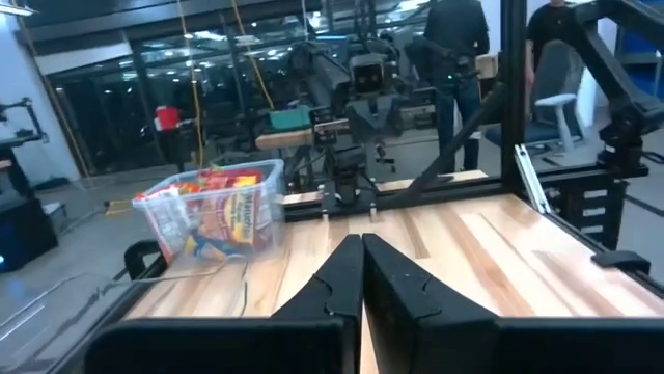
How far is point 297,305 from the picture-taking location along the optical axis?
0.205ft

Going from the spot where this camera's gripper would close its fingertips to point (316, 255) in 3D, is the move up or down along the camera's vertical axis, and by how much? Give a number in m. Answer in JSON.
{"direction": "down", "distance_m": 0.099}

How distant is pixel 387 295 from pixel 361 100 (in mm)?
436

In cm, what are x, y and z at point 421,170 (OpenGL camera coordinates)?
(93.1, 20.5, -357.4)

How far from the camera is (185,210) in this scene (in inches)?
23.07

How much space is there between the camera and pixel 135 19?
13.826ft

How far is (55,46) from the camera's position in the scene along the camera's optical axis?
4.195 metres

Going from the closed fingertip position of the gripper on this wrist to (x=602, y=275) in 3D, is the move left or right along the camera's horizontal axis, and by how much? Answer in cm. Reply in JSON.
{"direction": "right", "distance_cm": 34.7}

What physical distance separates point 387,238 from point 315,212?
0.645 ft

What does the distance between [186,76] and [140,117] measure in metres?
0.845

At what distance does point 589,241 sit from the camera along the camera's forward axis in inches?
20.47

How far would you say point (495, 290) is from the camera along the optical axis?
449 mm

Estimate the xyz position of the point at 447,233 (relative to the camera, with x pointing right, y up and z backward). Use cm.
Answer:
(20.9, -7.9, -61.7)

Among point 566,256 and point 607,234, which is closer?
point 566,256

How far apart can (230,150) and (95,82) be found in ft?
6.219

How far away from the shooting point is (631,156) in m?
0.708

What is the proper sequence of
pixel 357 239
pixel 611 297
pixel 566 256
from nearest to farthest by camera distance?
pixel 357 239 < pixel 611 297 < pixel 566 256

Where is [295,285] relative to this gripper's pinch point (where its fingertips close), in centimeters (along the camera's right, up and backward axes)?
(-7.2, -13.2, -42.6)

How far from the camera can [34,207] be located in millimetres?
2946

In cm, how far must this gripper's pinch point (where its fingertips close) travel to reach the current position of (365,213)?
65.0

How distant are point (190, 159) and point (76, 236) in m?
1.759

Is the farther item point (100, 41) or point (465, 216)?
point (100, 41)

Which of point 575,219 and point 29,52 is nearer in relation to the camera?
point 575,219

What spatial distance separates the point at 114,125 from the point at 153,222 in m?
4.828

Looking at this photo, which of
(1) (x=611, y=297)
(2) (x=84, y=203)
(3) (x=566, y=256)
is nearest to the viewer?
(1) (x=611, y=297)

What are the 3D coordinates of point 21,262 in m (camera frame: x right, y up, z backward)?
(-2.626, -0.604, -2.795)

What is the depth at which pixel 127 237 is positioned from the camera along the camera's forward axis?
10.090ft
